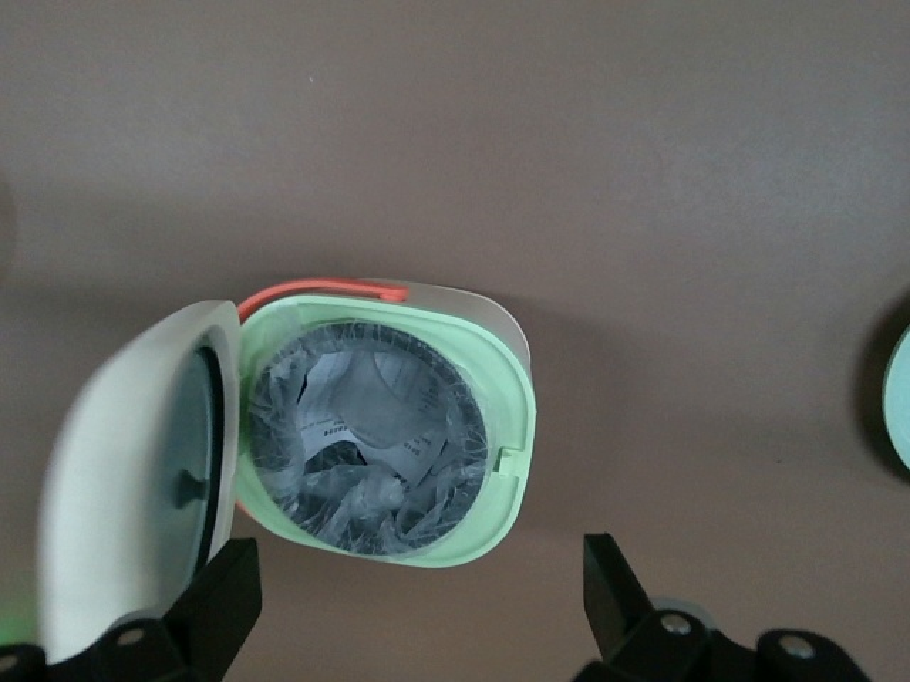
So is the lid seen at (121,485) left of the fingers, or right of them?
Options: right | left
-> left
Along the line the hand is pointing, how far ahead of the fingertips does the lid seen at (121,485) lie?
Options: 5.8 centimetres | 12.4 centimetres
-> 5.8 centimetres
